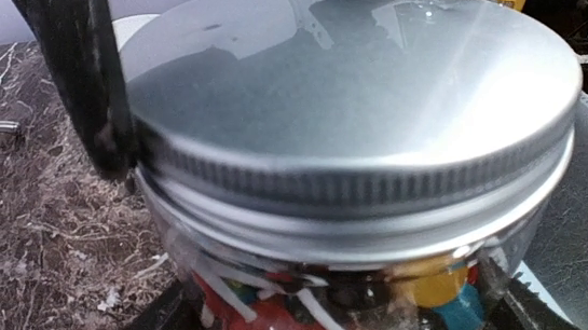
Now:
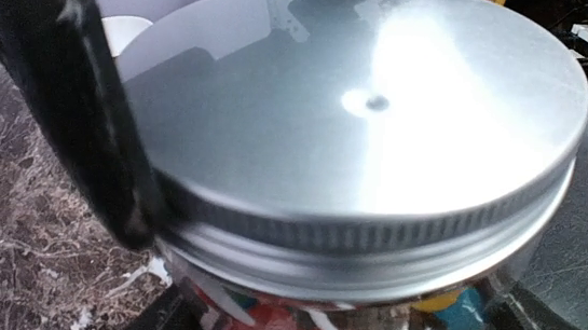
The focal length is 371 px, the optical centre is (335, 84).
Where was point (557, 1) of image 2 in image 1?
[574, 10]
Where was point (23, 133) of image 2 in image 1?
[52, 123]
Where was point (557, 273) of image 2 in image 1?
[575, 263]
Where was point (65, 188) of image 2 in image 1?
[95, 174]
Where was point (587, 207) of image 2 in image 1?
out of view
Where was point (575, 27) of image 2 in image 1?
out of view
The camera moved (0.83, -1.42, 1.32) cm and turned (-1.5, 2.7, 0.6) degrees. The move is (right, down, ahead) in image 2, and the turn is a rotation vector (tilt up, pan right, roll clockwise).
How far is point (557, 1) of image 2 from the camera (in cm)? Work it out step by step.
In image 1: (574, 10)
Lens distortion: too large to triangulate
Depth ≈ 331.7 cm
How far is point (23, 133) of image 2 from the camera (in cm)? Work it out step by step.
In image 1: (52, 123)
Lens distortion: too large to triangulate
Depth ≈ 28.6 cm
